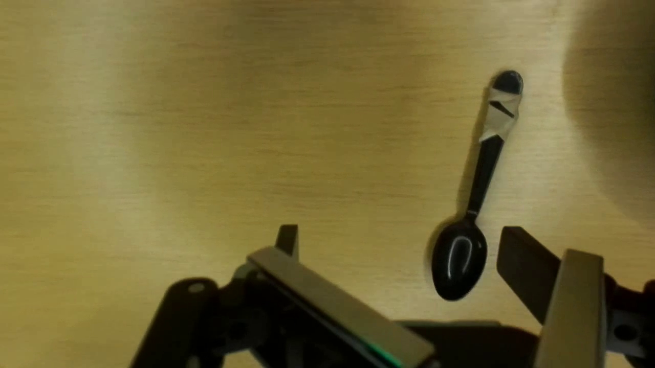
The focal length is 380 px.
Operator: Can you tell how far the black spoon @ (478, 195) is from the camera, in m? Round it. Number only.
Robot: 0.25
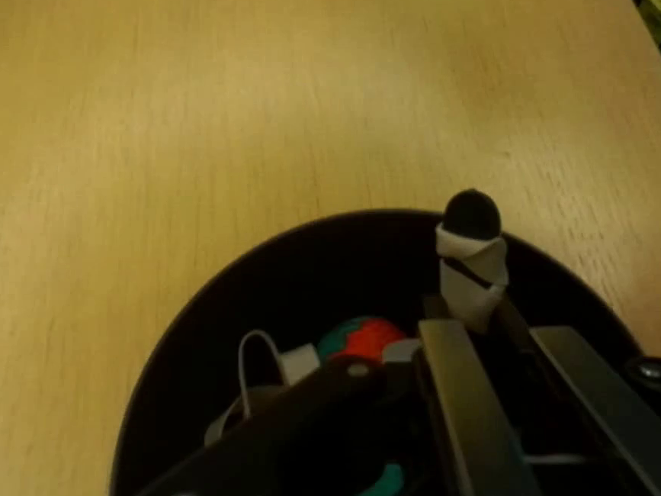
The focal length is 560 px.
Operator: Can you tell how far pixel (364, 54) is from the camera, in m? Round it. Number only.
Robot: 0.33
